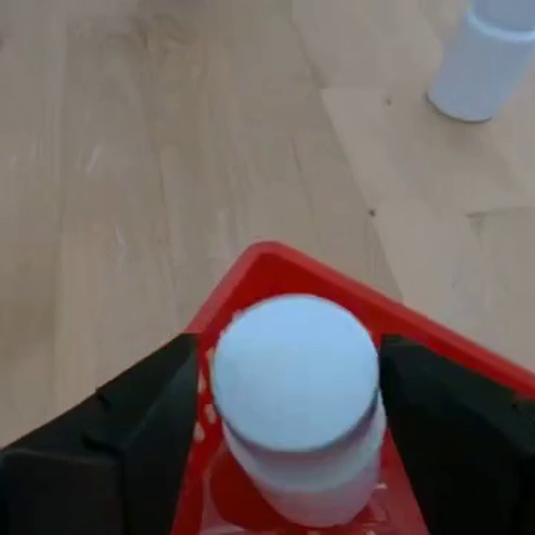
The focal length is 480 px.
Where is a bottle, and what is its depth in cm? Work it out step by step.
Location: (491, 49)
Endpoints: (457, 36), (525, 71)
Size in the image = sqrt((525 - 457)^2 + (71 - 36)^2) = 76 px
Actual size ≈ 3.9 cm
Distance = focal length * actual size / size in the image = 480 * 3.9 / 76 = 24.6 cm
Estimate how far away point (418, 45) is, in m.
0.30
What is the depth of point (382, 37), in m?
0.30
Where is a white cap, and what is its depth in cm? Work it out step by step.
Location: (294, 369)
Endpoints: (213, 373), (378, 373)
Size in the image = 378 - 213 = 165 px
Actual size ≈ 3.5 cm
Distance = focal length * actual size / size in the image = 480 * 3.5 / 165 = 10.2 cm
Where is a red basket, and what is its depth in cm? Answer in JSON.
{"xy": [272, 272], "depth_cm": 14.1}
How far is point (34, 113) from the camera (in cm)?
24.3
